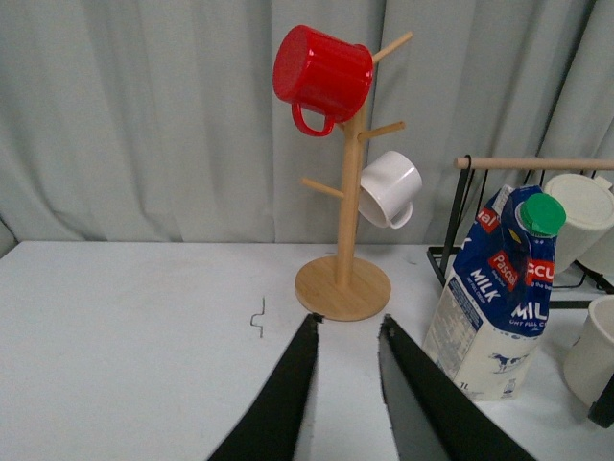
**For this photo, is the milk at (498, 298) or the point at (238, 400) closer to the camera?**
the milk at (498, 298)

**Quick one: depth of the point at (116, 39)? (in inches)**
16.6in

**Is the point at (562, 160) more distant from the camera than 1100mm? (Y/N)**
N

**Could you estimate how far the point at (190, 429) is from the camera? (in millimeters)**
342mm

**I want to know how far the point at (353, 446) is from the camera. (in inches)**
13.0in

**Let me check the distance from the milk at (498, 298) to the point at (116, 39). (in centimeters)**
47.0cm

